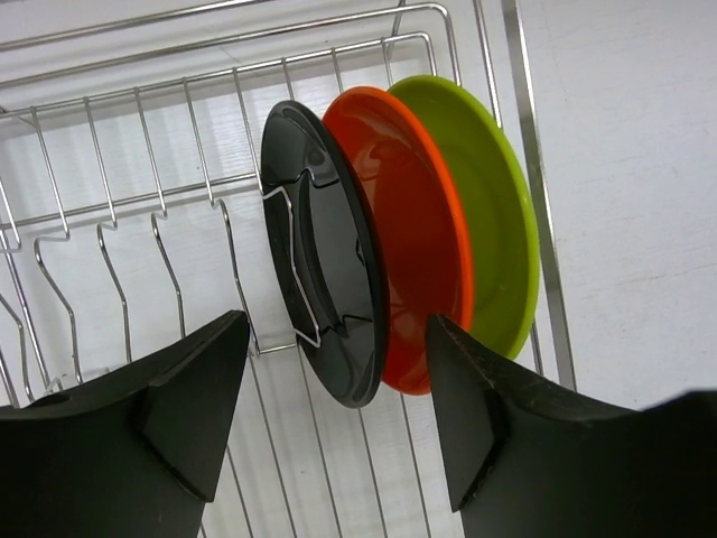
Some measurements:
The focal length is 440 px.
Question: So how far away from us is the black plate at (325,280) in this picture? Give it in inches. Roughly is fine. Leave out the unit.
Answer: 8

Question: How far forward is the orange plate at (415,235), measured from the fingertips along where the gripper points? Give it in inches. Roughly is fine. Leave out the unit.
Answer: 2

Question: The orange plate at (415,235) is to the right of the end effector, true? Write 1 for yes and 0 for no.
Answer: 1

